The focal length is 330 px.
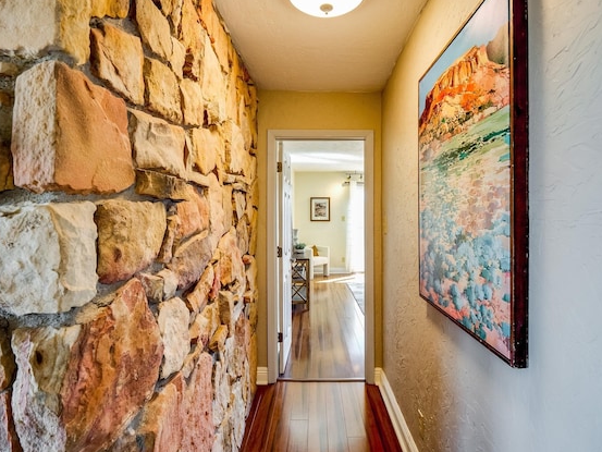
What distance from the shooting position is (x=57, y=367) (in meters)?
0.62

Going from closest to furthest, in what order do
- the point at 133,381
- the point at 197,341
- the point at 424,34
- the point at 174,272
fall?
the point at 133,381, the point at 174,272, the point at 197,341, the point at 424,34

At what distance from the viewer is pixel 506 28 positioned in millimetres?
814

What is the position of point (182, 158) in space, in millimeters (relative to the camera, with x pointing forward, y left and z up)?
(1114, 393, 227)

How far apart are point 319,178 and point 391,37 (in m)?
6.24

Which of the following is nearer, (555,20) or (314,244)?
(555,20)

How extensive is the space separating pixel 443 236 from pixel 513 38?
0.69 metres

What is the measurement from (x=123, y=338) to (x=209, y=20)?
4.41ft

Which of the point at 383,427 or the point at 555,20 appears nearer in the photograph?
the point at 555,20

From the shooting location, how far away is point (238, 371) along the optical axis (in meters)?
1.97

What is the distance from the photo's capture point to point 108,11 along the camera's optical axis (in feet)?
2.50

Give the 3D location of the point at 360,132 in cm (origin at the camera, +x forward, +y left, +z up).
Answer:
(260, -49, 76)

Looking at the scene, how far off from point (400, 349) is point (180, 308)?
151cm

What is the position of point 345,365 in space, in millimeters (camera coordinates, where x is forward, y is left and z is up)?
(3005, -414, -1270)

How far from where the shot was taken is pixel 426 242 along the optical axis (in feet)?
4.76

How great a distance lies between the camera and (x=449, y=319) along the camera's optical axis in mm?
1258

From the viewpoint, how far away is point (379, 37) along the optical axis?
179 centimetres

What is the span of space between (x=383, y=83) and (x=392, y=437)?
94.6 inches

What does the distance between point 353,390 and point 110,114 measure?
253cm

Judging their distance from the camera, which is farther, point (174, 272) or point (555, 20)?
point (174, 272)

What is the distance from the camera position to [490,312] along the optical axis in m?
0.91

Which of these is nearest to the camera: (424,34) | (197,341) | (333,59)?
(197,341)

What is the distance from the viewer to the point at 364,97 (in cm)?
260
